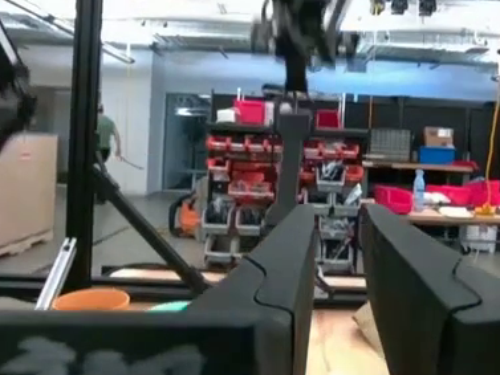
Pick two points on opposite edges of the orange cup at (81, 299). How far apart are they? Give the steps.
Real size ≈ 8.0 cm
Endpoints: (55, 299), (129, 299)
Apparent size = 129 - 55 = 74 px
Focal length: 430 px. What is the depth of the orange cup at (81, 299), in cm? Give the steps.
Distance = focal length * real size / apparent size = 430 * 8.0 / 74 = 46.5 cm
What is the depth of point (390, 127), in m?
4.684
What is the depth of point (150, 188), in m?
5.324
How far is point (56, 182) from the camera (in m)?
4.366
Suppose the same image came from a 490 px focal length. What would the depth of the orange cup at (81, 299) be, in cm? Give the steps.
Distance = focal length * real size / apparent size = 490 * 8.0 / 74 = 53.0 cm
